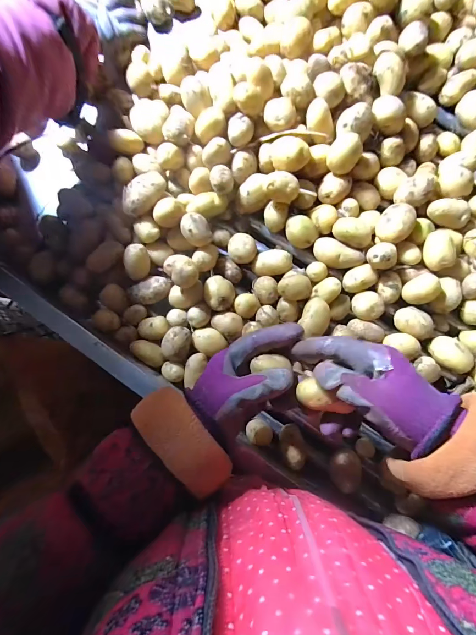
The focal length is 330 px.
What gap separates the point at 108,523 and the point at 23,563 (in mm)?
57

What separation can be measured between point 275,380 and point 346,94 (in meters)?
0.376

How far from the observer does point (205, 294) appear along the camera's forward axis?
420 millimetres

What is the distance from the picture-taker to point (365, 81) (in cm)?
40.8

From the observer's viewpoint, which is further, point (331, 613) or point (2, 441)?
point (2, 441)

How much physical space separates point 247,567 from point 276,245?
36.5cm

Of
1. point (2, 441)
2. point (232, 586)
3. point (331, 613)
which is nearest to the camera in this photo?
point (331, 613)

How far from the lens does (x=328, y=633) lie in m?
0.159

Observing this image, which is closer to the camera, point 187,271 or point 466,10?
point 187,271

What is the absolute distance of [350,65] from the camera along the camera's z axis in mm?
411

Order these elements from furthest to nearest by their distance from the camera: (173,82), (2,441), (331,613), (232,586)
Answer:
(2,441), (173,82), (232,586), (331,613)

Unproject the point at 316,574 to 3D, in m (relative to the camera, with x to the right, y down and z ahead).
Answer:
(0.046, 0.152, 0.195)

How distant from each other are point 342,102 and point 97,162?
0.332 metres

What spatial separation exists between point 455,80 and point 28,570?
688 mm

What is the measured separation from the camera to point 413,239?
1.357ft

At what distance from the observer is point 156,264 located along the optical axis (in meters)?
0.447

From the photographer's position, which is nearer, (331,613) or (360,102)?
(331,613)

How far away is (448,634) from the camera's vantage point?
6.95 inches

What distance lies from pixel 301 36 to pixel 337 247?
0.912ft

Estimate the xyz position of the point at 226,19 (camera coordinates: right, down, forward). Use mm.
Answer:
(-16, -426, 470)

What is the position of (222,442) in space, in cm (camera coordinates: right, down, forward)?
(-1.4, 11.3, 29.8)

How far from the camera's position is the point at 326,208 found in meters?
0.425

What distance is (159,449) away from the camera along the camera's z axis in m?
0.269
